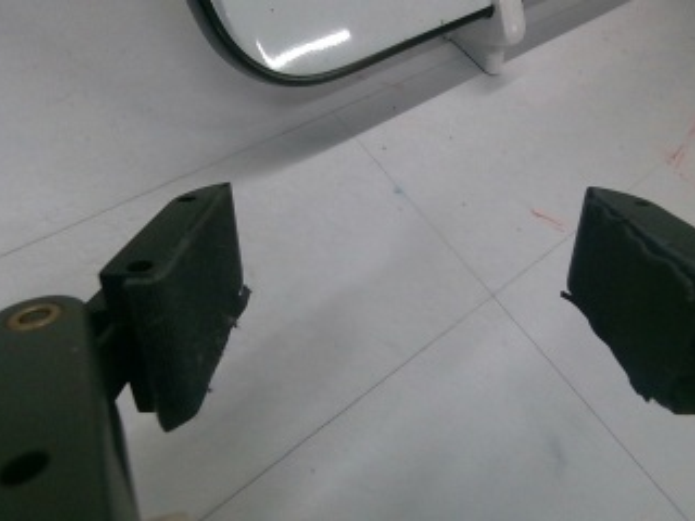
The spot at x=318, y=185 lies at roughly 16.8 cm from the camera.
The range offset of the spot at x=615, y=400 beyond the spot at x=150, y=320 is 7.0 cm.
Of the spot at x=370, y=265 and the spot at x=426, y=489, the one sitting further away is the spot at x=370, y=265.
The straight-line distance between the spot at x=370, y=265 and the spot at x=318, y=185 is 3.5 cm.
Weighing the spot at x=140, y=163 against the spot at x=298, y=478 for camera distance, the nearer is the spot at x=298, y=478.
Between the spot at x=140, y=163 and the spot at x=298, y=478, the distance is 11.3 cm.
